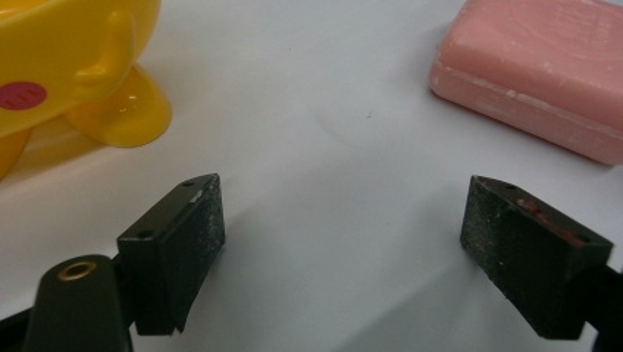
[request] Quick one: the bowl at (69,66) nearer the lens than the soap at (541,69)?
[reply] yes
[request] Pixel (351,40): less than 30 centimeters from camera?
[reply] yes
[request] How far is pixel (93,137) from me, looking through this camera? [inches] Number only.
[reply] 4.6
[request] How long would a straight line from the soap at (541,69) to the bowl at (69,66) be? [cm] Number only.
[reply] 13.7
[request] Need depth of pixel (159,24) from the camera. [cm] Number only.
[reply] 15.3
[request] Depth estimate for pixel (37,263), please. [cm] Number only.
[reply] 9.7
